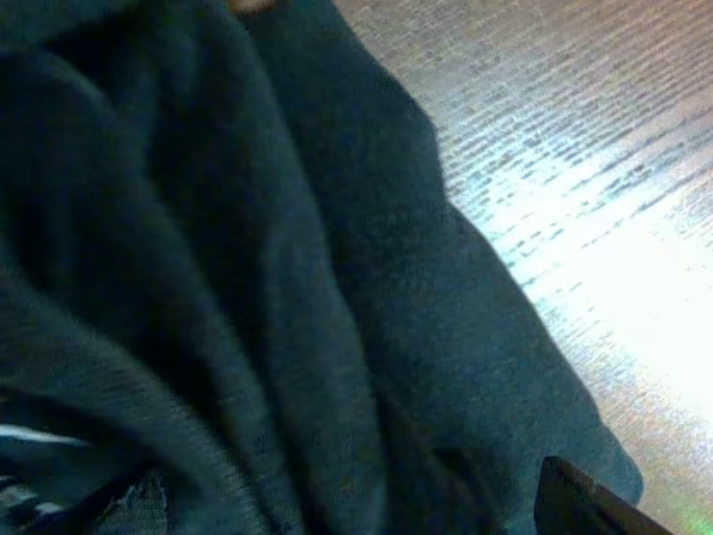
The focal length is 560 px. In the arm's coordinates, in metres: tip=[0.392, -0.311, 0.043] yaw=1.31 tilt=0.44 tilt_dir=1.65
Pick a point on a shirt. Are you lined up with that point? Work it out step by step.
Shirt: pixel (234, 292)
Spot straight below the gripper: (296, 409)
Offset right in the image: about -0.011 m
Offset up in the image: about 0.026 m
Image right, in the arm's axes = (cos(yaw), sin(yaw)) = (cos(1.31), sin(1.31)) = (0.258, 0.966)
Image up, in the arm's axes = (-sin(yaw), cos(yaw)) = (-0.966, 0.258)
Move = offset right * image right + offset up * image up = -0.011 * (0.258, 0.966) + 0.026 * (-0.966, 0.258) = (-0.028, -0.004) m
New position = tip + move = (0.392, -0.311) + (-0.028, -0.004) = (0.364, -0.315) m
Length of the move = sqrt((-0.028)^2 + (-0.004)^2) = 0.028 m
Lined up (within 0.02 m)? 0.028 >= 0.02, so no
